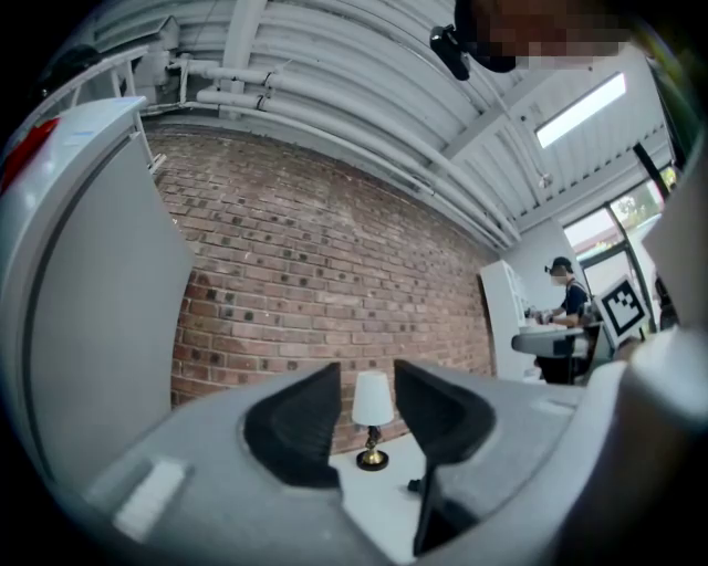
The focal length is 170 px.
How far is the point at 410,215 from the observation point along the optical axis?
4.204ft

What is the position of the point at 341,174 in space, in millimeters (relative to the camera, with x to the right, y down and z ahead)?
(-137, -741, 1059)

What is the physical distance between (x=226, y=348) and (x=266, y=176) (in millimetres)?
880

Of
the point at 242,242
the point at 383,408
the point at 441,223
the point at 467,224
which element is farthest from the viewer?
the point at 467,224

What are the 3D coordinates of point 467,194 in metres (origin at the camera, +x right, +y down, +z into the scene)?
(1.210, -0.967, 1.586)

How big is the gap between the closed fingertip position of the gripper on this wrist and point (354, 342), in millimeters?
655

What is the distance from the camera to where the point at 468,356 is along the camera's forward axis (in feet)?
3.52

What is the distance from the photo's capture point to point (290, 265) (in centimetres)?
69.7

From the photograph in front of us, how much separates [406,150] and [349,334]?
5.244ft

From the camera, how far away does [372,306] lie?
82.6 centimetres

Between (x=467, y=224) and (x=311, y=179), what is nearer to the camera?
(x=311, y=179)

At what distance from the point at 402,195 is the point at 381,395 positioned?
1.43 meters

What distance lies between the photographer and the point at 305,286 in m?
0.70

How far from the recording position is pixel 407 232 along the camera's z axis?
1.17 metres

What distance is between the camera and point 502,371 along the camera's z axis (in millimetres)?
1075

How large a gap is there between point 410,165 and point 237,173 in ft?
3.81

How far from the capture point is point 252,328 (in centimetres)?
54.7

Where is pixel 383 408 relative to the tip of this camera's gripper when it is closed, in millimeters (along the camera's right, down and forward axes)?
(71, 401, 384)

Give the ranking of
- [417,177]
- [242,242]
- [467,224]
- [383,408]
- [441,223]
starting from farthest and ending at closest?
[467,224]
[441,223]
[417,177]
[242,242]
[383,408]

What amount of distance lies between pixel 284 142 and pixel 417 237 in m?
1.21

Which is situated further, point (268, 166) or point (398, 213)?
point (398, 213)

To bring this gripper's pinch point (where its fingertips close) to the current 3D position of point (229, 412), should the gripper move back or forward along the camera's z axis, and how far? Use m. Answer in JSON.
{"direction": "back", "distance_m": 0.072}

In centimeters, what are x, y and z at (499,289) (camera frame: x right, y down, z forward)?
(126.6, 9.3, 126.6)

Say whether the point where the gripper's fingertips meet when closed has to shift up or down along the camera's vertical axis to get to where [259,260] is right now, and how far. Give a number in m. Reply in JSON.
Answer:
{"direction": "up", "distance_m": 0.132}

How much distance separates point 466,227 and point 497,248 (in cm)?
91.8

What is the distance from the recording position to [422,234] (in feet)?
4.11

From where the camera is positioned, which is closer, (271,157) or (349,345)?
(349,345)
